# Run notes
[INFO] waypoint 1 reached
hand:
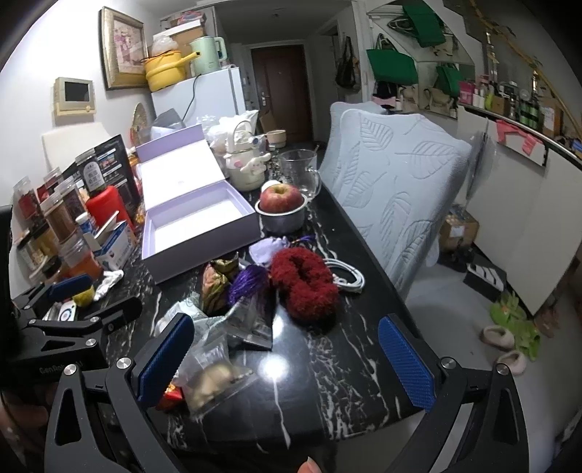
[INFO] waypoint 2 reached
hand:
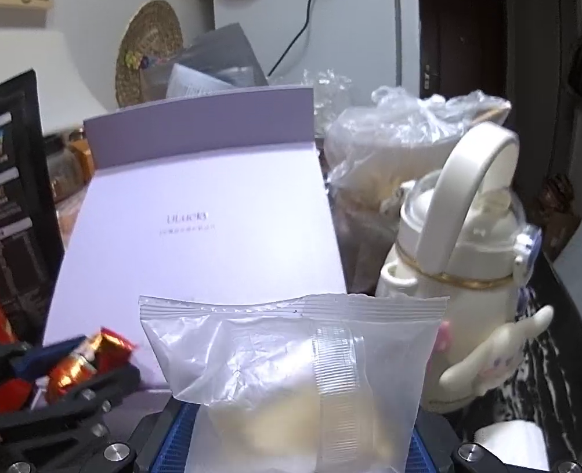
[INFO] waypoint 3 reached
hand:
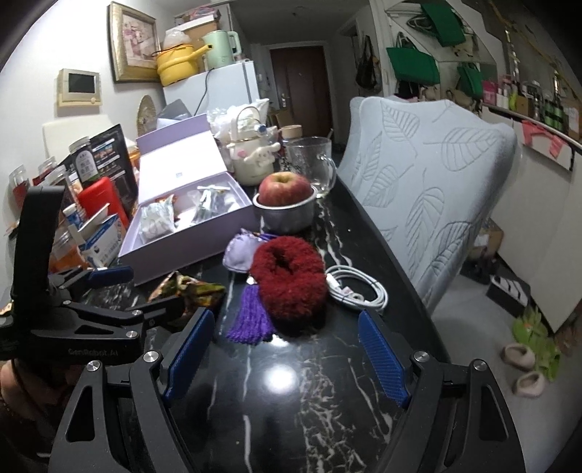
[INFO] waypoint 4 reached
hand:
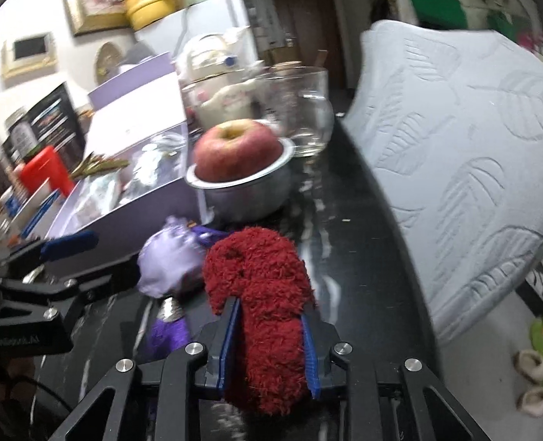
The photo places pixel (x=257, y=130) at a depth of 7.2 inches.
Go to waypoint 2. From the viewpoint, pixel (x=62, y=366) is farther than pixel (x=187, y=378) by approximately 2.4 inches.
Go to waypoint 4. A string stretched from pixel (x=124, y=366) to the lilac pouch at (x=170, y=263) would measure 4.5 inches.
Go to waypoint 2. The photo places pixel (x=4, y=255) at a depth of 10.2 inches.
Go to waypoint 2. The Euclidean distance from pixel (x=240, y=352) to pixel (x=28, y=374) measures 5.6 inches.
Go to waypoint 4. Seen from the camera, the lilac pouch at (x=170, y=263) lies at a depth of 6.5 inches.
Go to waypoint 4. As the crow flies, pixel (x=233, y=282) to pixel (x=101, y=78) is 32.0 inches.
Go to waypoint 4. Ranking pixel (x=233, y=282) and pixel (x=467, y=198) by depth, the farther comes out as pixel (x=467, y=198).
